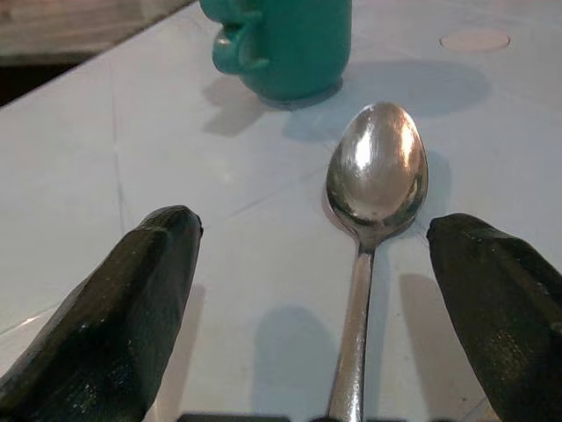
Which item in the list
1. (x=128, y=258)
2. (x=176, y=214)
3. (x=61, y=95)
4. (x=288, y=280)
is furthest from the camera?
(x=61, y=95)

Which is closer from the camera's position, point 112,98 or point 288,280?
point 288,280

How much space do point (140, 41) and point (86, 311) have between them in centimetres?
37.3

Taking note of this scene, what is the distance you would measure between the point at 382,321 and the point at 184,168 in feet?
0.411

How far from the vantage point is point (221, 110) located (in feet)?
0.751

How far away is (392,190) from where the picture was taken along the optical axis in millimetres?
134

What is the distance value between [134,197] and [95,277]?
0.117 m

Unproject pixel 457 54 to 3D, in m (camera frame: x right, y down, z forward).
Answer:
(0.119, -0.102, 0.239)

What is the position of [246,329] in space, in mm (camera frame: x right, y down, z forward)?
(-11, 41, 117)

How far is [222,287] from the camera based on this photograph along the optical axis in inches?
5.14

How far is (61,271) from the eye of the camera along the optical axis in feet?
0.485

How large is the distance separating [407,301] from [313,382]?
0.040m

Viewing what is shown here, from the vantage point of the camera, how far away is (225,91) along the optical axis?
247 millimetres

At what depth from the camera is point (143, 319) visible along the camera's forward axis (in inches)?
2.60

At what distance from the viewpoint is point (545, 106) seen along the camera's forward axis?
181mm

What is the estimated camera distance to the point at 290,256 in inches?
5.36

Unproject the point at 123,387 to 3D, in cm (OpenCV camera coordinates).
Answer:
(-2.7, 3.2, 6.2)

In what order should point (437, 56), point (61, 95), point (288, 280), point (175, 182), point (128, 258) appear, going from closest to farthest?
point (128, 258) < point (288, 280) < point (175, 182) < point (437, 56) < point (61, 95)

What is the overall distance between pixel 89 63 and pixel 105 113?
5.05 inches

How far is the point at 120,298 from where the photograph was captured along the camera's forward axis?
6.2 centimetres

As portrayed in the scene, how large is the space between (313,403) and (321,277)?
41 mm

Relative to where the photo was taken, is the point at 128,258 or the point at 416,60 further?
the point at 416,60
